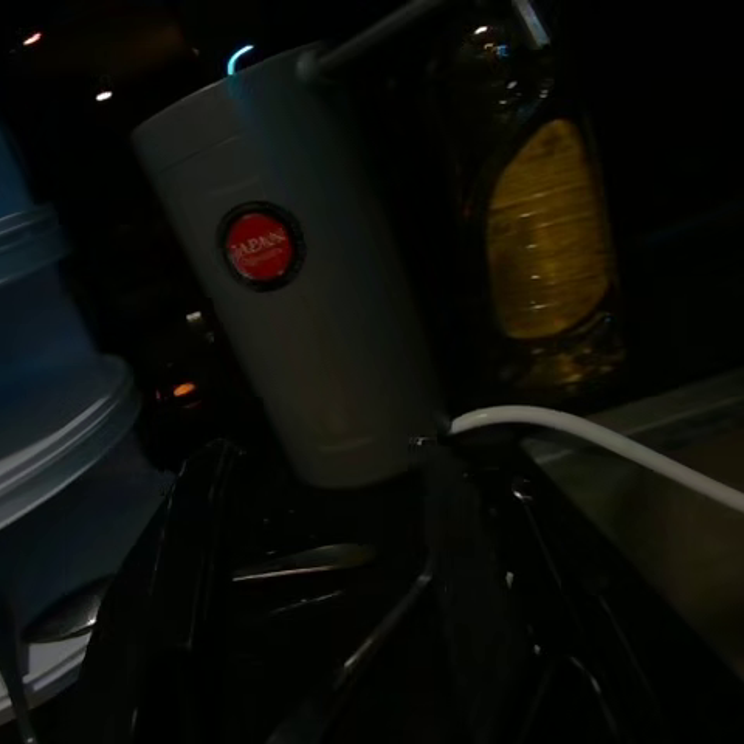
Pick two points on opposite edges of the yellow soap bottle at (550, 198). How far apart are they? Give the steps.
Actual span ≈ 8.5 cm
Edge pixels: (459, 211), (602, 192)
Span in the image = sqrt((602 - 459)^2 + (211 - 192)^2) = 144 px
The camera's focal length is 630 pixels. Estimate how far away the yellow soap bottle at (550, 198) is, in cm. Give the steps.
Depth = focal length * actual span / span in the image = 630 * 8.5 / 144 = 37.2 cm
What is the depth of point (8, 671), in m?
0.308
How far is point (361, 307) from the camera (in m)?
0.349
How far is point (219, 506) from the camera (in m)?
0.085
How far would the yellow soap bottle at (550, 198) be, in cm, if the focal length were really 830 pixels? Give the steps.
Depth = focal length * actual span / span in the image = 830 * 8.5 / 144 = 49.0 cm
